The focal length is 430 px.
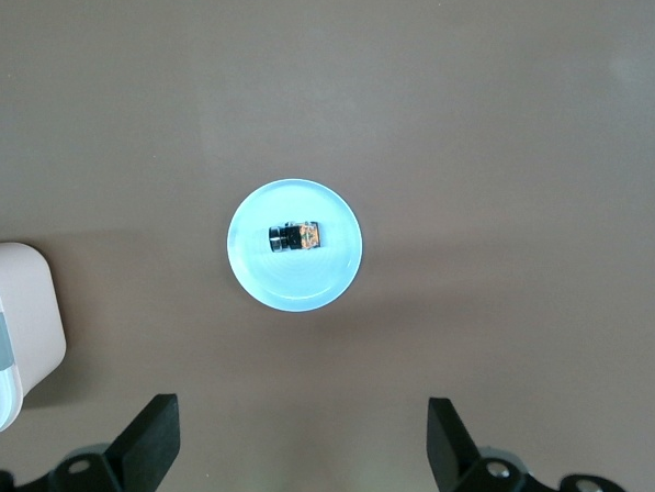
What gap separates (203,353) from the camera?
63.2 centimetres

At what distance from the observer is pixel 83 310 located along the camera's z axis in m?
0.62

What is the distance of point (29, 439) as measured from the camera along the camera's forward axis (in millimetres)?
662

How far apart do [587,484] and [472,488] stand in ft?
0.09

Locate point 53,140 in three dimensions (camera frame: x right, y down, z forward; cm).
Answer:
(-37.4, -14.5, 58.4)

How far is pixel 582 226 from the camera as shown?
58.9 cm

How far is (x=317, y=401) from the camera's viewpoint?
2.102 feet

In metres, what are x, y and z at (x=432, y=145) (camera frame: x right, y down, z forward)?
(0.143, -0.136, 0.576)

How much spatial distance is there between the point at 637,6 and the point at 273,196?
0.53 m

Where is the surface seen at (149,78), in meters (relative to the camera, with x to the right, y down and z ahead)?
(-0.236, -0.222, 0.568)

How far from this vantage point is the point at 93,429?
2.156 ft

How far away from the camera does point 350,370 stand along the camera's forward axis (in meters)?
0.63

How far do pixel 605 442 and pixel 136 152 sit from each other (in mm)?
821

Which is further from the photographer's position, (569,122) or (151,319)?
(151,319)

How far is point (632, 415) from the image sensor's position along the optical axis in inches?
24.99

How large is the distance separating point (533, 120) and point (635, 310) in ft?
1.04

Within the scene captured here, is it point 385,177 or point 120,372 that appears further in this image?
point 120,372

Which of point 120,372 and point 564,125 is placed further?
point 120,372

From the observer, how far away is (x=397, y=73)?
0.56 metres

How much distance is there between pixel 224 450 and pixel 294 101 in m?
0.53

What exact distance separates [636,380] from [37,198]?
36.03 inches
